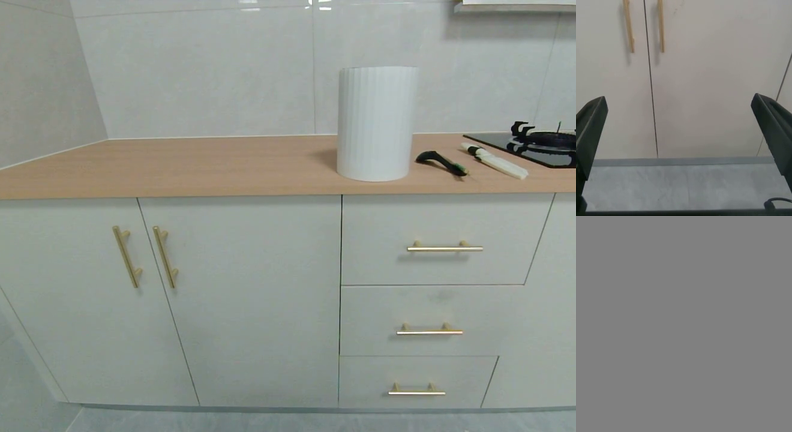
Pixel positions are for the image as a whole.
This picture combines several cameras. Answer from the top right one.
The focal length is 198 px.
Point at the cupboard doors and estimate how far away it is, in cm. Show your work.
Pixel: (715, 72)
Edge pixels: (652, 78), (782, 78)
Size in pixels = 782 - 652 = 130 px
Physical size ≈ 36.6 cm
Distance = focal length × physical size / size in pixels = 198 × 36.6 / 130 = 55.7 cm
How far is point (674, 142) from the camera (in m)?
0.704
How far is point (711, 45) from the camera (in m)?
0.498
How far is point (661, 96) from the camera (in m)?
0.588
